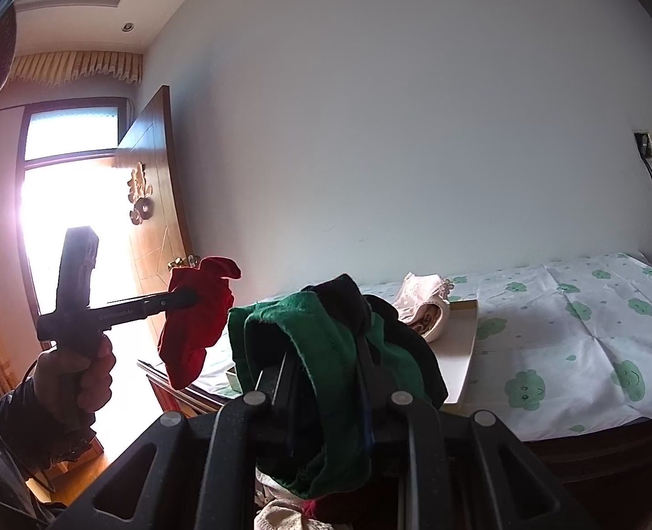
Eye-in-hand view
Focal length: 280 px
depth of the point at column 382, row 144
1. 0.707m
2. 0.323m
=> 1
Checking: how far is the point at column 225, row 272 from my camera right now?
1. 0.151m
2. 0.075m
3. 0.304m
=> 3
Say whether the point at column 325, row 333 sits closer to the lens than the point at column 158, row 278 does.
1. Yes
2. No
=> 1
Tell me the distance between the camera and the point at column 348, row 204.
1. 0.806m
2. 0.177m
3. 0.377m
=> 1
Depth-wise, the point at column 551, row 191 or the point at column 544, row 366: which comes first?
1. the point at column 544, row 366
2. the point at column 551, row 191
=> 1
